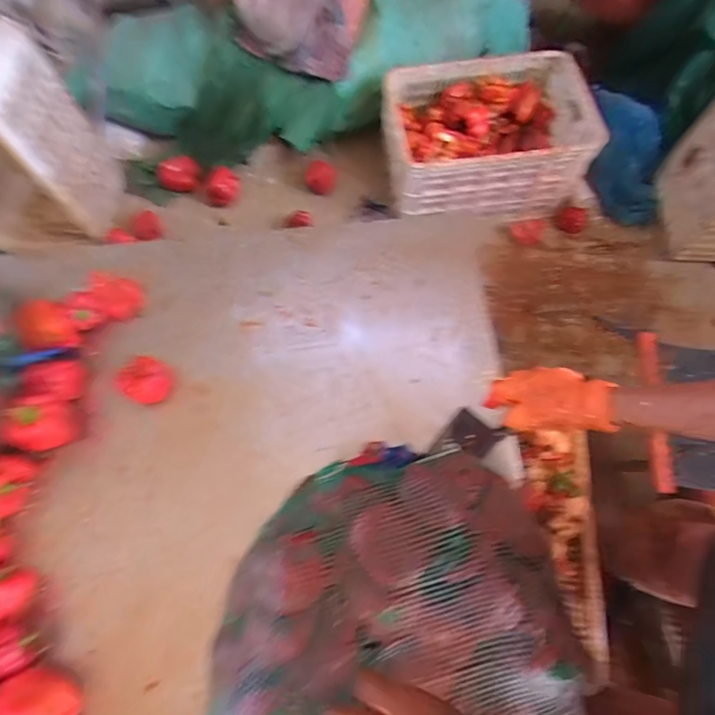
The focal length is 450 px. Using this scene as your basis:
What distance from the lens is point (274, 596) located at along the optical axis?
524 mm

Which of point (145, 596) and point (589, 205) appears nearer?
point (145, 596)

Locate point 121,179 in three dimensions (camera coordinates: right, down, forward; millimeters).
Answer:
(-761, -573, 1448)

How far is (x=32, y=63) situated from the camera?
1068 mm

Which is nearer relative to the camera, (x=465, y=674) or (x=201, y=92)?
(x=465, y=674)

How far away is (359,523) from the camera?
55.1cm

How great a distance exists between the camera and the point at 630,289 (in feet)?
4.348

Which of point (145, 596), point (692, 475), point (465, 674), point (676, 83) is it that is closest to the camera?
point (465, 674)

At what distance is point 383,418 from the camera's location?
31.98 inches

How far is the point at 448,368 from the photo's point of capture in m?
0.843

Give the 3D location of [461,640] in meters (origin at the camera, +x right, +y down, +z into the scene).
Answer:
(0.121, 0.330, 0.524)

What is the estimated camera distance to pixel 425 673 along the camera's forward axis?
1.696ft

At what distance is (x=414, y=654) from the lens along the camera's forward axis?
20.50 inches

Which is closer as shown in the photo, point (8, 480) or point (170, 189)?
point (8, 480)

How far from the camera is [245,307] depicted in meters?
0.893

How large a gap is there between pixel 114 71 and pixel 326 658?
1.523m

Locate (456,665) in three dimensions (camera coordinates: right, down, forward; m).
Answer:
(0.114, 0.356, 0.519)

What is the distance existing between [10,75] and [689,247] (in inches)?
69.08

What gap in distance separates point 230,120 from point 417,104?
0.562m

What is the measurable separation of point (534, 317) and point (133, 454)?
1.079 m

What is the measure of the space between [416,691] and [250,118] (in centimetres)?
143.9

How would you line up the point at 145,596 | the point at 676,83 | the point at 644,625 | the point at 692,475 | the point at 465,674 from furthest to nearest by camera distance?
the point at 676,83 > the point at 644,625 > the point at 692,475 > the point at 145,596 > the point at 465,674

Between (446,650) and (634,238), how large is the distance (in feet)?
4.328
